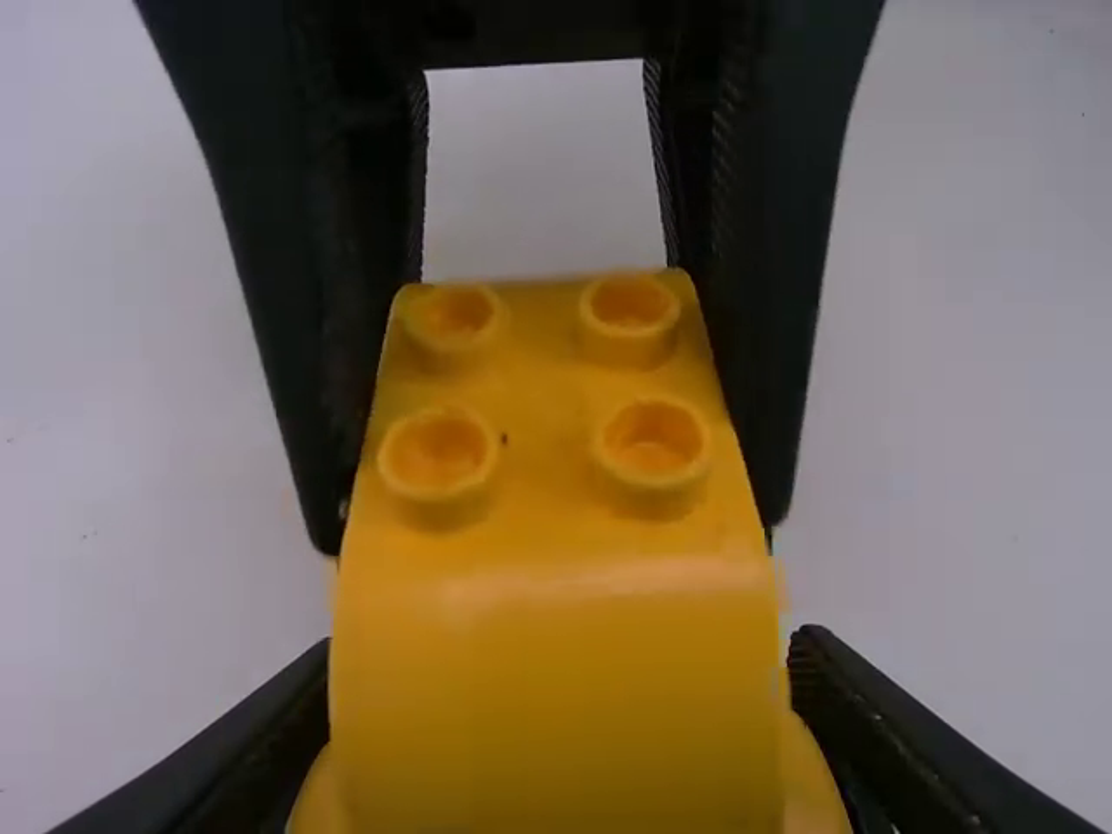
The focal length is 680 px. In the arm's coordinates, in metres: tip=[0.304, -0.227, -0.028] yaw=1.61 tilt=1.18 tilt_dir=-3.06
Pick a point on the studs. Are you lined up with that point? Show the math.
Studs: at (647, 440)
Spot straight below the gripper: (574, 669)
Error right in the picture ≈ 0.010 m
Error up in the picture ≈ 0.000 m
Picture right, in the arm's axes = (cos(yaw), sin(yaw)) = (cos(1.61), sin(1.61)) = (-0.039, 0.999)
Picture up, in the arm's axes = (-sin(yaw), cos(yaw)) = (-0.999, -0.039)
Move = error right × picture right + error up × picture up = 0.010 × (-0.039, 0.999) + 0.000 × (-0.999, -0.039) = (0.000, 0.010) m
New position = tip + move = (0.304, -0.227) + (0.000, 0.010) = (0.304, -0.217) m
Length of the move = √(0.000² + 0.010²) = 0.010 m
Lined up (within 0.02 m)? 0.010 < 0.02, so yes
